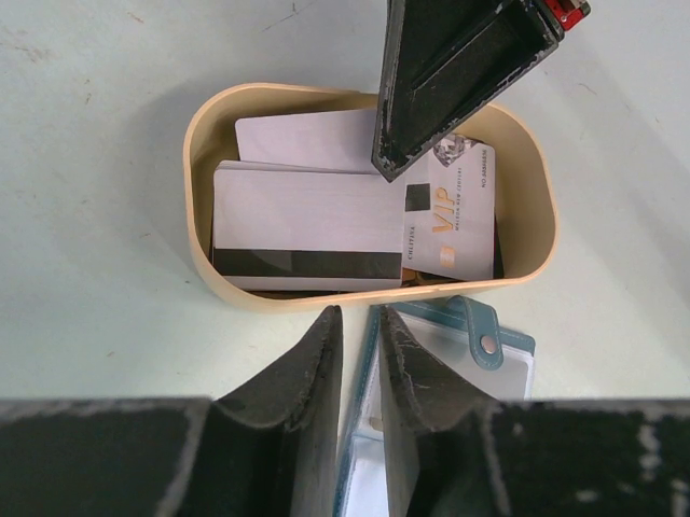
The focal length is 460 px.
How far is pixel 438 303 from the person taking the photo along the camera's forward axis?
0.831 feet

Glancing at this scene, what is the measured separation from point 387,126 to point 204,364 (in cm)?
13.4

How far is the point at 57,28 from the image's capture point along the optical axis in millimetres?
230

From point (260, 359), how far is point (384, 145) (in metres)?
0.115

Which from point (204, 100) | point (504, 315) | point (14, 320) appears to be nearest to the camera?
point (14, 320)

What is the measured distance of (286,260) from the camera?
0.212 metres

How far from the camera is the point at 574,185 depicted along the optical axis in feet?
1.031

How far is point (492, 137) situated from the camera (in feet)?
0.870

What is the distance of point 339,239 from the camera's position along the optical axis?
0.214 m

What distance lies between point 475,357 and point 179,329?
0.141 meters

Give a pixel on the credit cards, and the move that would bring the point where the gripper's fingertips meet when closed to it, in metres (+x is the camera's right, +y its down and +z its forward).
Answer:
(307, 221), offset (-0.022, -0.035, 0.063)

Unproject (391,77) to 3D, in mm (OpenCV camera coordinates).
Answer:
(19, -71, 181)

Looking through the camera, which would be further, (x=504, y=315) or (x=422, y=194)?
(x=504, y=315)

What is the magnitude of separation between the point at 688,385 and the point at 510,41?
278mm

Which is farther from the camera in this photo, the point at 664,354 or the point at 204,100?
the point at 664,354

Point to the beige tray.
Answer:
(197, 172)

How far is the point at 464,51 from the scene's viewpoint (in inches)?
6.91

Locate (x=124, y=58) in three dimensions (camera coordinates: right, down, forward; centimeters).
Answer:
(-11.1, -10.1, 23.7)

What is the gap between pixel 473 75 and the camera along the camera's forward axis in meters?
0.178
